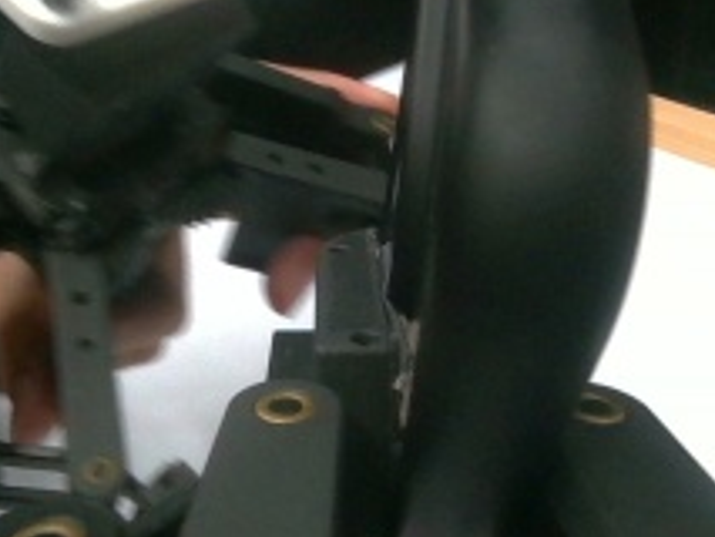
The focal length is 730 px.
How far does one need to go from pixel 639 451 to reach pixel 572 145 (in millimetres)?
38

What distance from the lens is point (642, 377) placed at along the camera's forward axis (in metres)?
0.347

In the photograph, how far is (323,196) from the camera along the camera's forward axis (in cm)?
17.1

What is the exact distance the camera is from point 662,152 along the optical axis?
1.639 feet

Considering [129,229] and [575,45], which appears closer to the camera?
[575,45]

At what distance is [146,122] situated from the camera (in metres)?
0.153

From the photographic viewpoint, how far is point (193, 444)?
35.4cm

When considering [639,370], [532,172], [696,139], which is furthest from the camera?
[696,139]

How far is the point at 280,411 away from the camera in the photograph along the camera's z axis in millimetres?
75

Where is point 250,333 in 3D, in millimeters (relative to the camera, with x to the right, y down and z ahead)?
(-62, 37, 414)

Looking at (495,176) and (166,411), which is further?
(166,411)

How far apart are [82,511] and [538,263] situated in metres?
0.044

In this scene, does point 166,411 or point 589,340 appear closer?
point 589,340

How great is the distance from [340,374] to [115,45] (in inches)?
3.48

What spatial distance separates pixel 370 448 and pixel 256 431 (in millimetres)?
16

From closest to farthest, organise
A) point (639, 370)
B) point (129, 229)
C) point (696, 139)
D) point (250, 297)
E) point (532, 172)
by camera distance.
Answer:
point (532, 172) → point (129, 229) → point (639, 370) → point (250, 297) → point (696, 139)

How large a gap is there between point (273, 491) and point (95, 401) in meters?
0.081

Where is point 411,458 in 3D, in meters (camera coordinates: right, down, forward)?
(0.005, 0.018, 0.069)

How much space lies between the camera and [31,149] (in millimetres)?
137

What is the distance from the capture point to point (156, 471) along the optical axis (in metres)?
0.345

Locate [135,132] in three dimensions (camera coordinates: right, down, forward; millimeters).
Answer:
(-47, -29, 152)

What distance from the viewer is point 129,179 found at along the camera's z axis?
5.80 inches
